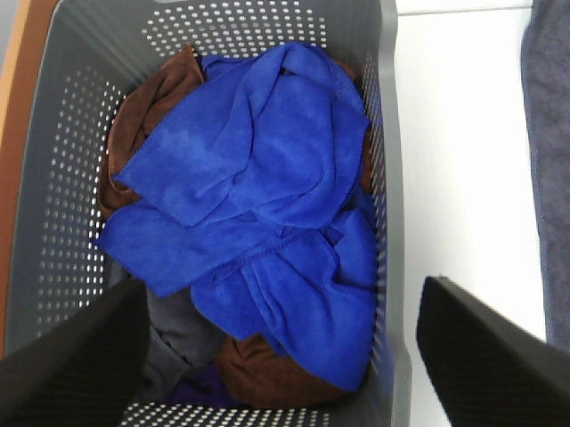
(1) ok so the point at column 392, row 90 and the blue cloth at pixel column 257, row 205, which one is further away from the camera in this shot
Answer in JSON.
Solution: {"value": "blue cloth at pixel column 257, row 205"}
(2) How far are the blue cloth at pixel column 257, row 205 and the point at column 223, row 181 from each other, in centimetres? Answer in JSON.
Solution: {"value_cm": 3.9}
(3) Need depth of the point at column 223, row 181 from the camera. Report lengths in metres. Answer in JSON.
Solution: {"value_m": 0.398}
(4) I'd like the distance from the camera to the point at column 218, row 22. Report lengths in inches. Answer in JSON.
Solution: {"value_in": 15.8}
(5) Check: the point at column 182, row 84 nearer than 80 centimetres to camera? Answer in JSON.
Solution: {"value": true}
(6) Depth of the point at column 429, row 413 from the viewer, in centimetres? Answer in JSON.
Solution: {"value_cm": 40.2}
